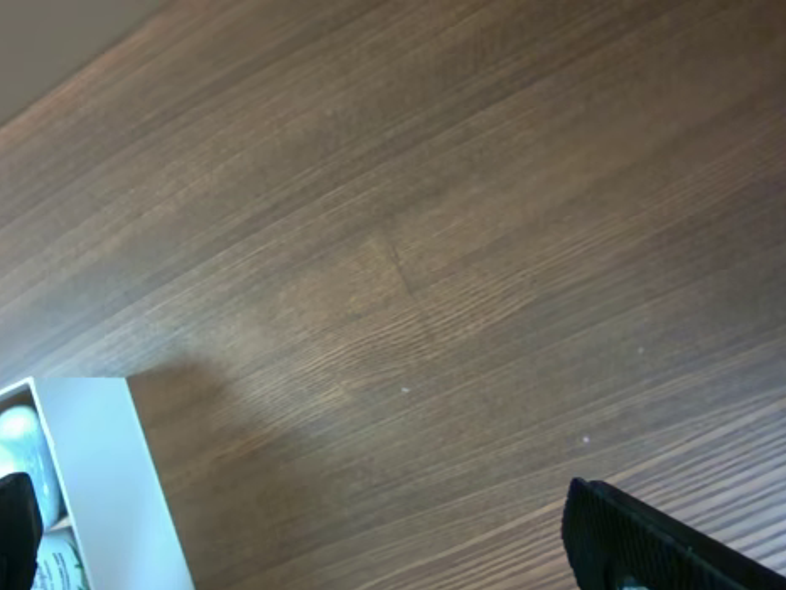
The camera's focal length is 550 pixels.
### Compute the displacement from the fingertips to the box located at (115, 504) in the end-effector frame. (Unit: centimetres) Leave out the unit. Count left and down and forward as positive.
13.8, 21.1, 20.9

